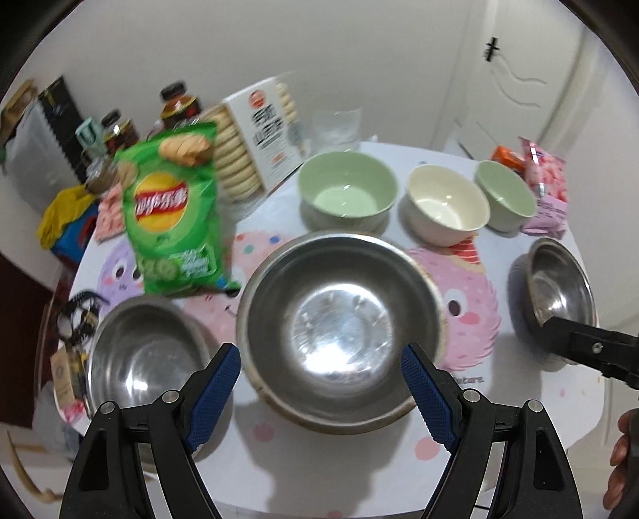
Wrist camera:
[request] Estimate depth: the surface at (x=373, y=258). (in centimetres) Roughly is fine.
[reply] 24
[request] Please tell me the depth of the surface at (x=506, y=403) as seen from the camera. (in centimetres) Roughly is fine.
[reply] 20
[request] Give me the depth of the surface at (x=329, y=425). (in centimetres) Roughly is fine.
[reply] 16
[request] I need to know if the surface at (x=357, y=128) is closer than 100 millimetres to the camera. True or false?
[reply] false
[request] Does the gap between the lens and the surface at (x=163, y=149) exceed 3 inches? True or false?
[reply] true
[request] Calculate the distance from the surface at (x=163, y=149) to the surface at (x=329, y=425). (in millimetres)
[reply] 282
